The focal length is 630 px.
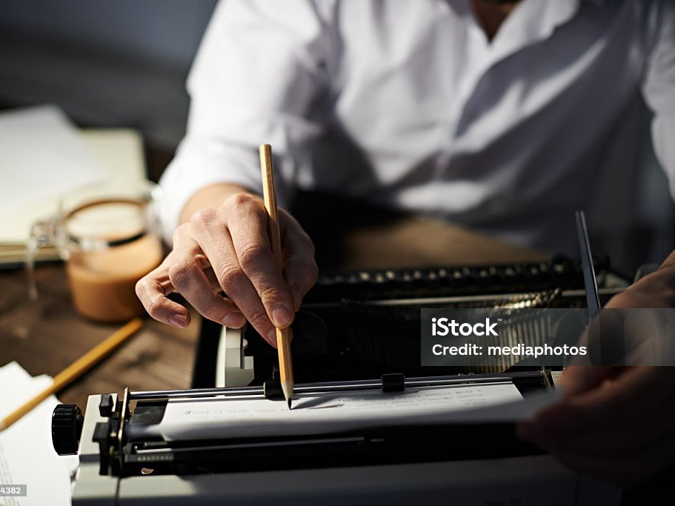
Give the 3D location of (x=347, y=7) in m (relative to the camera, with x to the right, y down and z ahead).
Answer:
(0.02, -0.43, 1.09)

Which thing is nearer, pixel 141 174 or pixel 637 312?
pixel 637 312

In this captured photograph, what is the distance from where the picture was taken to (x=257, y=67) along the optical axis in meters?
1.04

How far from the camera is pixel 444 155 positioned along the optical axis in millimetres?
1182

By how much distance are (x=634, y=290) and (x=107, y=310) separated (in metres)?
0.66

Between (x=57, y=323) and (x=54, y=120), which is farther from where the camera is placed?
(x=54, y=120)

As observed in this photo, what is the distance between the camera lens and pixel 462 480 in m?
0.49

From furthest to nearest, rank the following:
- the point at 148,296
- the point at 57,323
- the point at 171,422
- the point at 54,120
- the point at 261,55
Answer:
the point at 54,120
the point at 261,55
the point at 57,323
the point at 148,296
the point at 171,422

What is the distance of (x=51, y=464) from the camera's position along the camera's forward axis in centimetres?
67

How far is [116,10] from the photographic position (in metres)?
2.02

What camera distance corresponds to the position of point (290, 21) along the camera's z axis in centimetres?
106

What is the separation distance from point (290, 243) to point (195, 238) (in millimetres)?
100

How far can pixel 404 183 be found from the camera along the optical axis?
4.09ft

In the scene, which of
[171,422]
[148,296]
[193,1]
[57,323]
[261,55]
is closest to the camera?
[171,422]

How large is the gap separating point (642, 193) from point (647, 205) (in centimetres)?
9

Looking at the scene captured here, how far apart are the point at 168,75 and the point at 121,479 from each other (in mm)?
1754

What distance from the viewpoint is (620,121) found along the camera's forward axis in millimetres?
1260

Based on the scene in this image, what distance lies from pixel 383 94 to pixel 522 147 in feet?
0.94

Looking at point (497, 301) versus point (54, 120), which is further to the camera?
point (54, 120)

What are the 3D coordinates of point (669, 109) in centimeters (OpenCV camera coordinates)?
(54, -23, 100)

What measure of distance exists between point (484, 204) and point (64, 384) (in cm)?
83

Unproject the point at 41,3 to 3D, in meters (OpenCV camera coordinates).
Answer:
(-0.99, -0.83, 2.10)

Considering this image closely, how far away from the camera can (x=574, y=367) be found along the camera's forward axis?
482 mm
